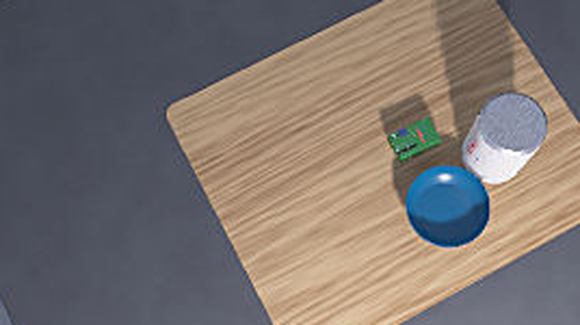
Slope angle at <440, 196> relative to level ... 1 degree
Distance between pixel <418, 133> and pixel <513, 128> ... 13.0 centimeters
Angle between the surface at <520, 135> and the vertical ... 90 degrees
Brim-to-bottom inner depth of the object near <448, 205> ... 2.2 centimeters
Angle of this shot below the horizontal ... 72 degrees
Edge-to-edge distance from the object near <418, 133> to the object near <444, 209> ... 2.8 centimeters
